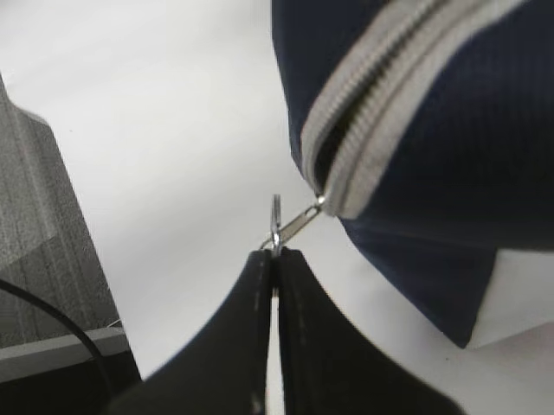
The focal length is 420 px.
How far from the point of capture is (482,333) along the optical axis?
0.702ft

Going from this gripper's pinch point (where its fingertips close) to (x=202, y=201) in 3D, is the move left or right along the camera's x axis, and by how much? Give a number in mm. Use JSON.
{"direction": "left", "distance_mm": 49}

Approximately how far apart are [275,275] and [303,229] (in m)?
0.154

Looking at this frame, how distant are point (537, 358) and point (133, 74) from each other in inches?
12.73

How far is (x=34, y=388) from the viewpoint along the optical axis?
19.40 inches

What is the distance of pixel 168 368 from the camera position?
0.221 feet

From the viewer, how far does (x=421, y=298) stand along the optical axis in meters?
0.223

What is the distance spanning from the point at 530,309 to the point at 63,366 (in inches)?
23.38

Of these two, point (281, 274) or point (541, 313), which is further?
point (541, 313)

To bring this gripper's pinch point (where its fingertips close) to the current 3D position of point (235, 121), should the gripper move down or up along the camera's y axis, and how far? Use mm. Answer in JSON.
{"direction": "up", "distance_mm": 75}

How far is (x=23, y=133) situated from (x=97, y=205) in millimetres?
1293

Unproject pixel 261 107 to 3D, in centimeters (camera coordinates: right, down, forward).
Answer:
(-1.2, -5.9, 29.9)

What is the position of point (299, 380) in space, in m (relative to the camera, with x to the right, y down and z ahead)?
(0.003, 0.028, 0.064)

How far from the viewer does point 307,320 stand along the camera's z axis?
8.2 centimetres

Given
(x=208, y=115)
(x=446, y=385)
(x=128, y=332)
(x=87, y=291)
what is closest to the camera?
(x=446, y=385)

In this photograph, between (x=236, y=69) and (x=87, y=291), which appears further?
(x=87, y=291)

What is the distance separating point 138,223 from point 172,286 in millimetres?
51

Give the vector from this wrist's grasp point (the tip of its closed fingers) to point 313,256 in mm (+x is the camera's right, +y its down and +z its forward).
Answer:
(21, 12, 127)

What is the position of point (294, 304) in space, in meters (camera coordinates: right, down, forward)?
(0.003, 0.023, 0.088)

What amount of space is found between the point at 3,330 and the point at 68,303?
0.604 ft

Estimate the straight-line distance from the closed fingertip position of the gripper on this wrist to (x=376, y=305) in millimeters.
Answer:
126

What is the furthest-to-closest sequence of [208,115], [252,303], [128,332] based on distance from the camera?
[208,115] > [128,332] > [252,303]

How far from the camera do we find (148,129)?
312 millimetres

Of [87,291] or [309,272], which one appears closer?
[309,272]

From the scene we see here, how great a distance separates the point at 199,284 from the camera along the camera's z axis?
25.4 centimetres

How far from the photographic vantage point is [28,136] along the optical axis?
1.358 meters

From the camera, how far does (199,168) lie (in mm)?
289
